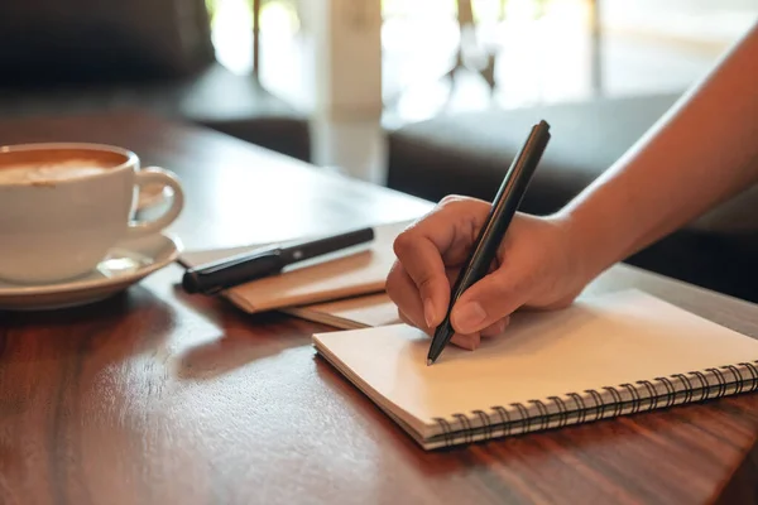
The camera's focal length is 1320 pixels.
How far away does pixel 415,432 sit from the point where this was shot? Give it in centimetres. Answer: 56.6 centimetres
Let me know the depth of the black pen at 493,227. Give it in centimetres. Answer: 64.8 centimetres
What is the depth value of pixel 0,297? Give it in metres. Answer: 0.687 metres
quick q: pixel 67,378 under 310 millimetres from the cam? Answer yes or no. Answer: no
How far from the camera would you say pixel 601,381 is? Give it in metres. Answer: 0.596 metres
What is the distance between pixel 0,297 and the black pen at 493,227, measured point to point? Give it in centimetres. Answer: 25.9 centimetres
